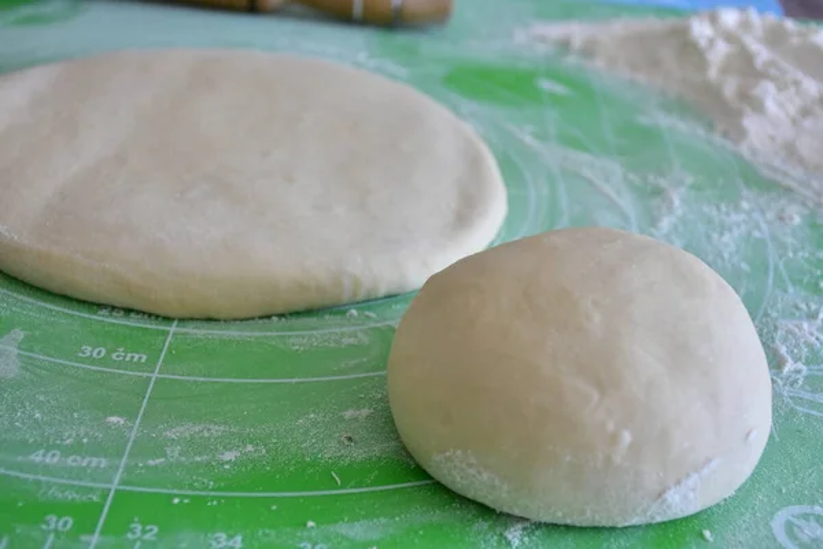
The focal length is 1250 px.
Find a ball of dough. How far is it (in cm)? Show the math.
Location: (583, 379)
Opposite edges: (391, 363), (770, 398)
Span in the image = sqrt((770 - 391)^2 + (398 - 363)^2) = 381 px
Physical span: about 10.0 cm
Distance = focal length * physical span / span in the image = 1250 * 10.0 / 381 = 32.8 cm
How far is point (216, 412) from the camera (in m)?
0.36
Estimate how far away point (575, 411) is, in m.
0.32
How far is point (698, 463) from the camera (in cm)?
32.5
